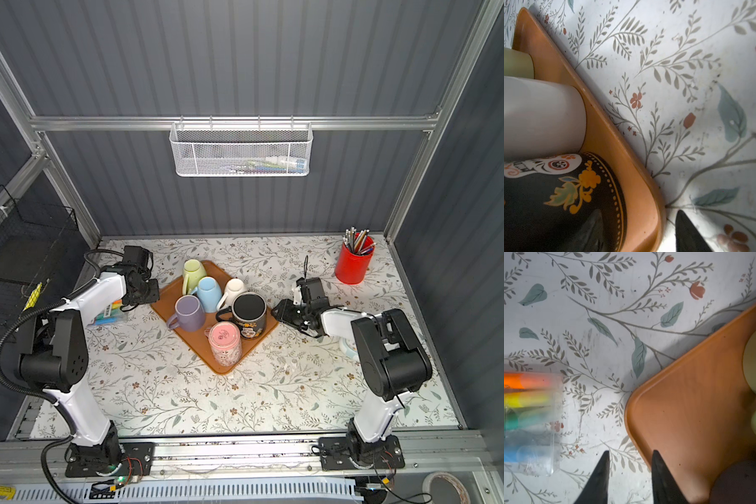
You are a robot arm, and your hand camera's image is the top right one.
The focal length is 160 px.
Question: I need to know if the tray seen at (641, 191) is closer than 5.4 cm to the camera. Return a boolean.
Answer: false

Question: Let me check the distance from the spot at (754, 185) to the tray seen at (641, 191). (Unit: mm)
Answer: 74 mm

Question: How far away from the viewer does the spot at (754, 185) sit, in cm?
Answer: 7.8 cm

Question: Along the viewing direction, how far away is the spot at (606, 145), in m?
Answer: 0.153 m

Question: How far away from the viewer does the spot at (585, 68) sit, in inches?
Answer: 7.1 in

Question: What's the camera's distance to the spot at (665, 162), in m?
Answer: 0.113 m

